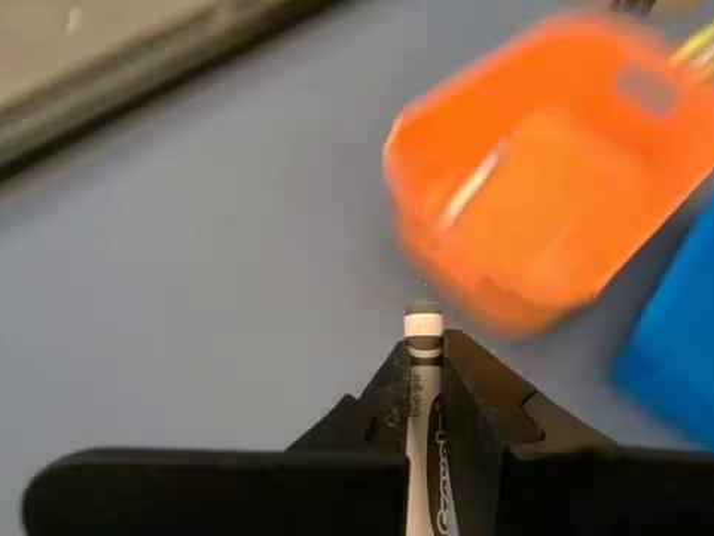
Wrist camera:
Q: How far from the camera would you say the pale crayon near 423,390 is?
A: Measured from the camera, the pale crayon near 423,390 is 88mm away.
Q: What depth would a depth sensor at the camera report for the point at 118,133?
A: The camera is separated from the point at 118,133 by 272mm.
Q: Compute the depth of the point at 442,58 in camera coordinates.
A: The point at 442,58 appears at a camera distance of 315mm.
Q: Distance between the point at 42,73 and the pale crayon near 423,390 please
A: Straight-line distance, the point at 42,73 to the pale crayon near 423,390: 325mm.
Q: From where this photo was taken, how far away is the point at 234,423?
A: From where the picture was taken, the point at 234,423 is about 194mm away.
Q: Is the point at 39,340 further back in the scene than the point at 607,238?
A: no
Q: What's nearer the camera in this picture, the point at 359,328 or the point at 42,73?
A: Weighing the point at 359,328 against the point at 42,73 for camera distance, the nearer is the point at 359,328.
